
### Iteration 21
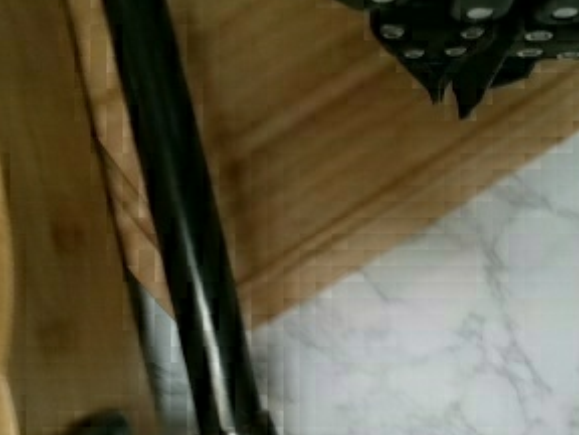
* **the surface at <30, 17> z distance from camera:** 25.6 centimeters
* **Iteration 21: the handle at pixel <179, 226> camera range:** 20.9 centimeters

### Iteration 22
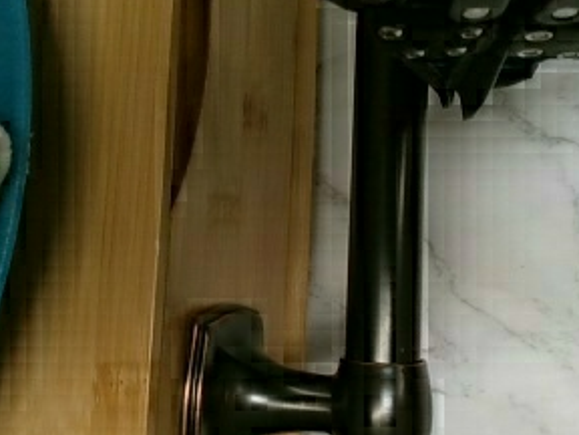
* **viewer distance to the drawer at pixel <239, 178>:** 19.1 centimeters
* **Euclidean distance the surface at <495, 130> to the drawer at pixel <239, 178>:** 11.7 centimeters
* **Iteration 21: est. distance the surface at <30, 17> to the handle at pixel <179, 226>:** 11.6 centimeters
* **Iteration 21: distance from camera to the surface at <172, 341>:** 29.6 centimeters
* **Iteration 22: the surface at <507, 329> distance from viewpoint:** 24.2 centimeters
